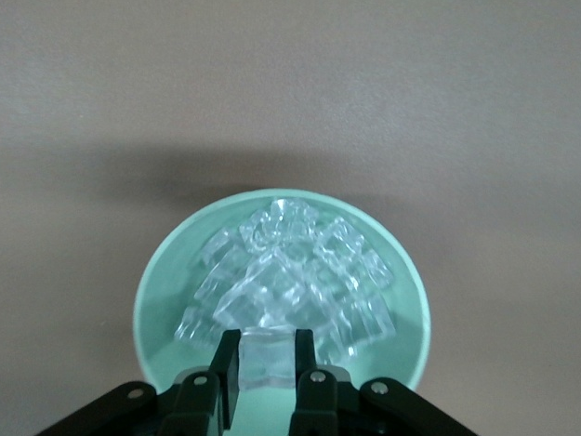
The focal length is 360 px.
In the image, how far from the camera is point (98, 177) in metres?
0.207

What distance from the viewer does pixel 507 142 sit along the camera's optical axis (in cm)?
19.6

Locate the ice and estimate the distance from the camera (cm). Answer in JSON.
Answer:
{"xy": [291, 278], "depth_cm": 18.6}

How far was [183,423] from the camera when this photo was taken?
0.089 m

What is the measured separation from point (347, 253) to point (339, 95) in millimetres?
85

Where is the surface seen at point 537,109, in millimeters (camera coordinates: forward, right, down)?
(192, 134, -59)

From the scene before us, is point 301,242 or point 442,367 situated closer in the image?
point 301,242

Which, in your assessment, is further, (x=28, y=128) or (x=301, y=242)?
(x=28, y=128)

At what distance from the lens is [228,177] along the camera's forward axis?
20.4 cm

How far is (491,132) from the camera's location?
0.641 feet

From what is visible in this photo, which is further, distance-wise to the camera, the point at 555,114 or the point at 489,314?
the point at 489,314

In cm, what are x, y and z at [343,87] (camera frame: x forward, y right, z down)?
(19.3, 2.9, -7.0)

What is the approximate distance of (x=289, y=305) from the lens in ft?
0.614

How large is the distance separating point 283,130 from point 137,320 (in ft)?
0.398

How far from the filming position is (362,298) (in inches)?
7.29

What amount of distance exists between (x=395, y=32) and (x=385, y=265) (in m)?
0.122

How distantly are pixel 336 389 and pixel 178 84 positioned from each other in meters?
0.170

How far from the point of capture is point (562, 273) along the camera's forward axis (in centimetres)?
20.9
